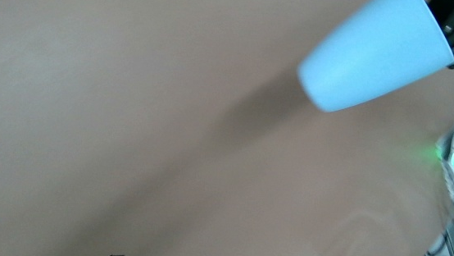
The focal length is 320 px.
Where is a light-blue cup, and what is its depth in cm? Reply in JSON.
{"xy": [390, 44], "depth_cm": 30.9}
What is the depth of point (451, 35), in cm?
33.2
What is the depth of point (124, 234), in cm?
50.8
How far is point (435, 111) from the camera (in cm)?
87.0
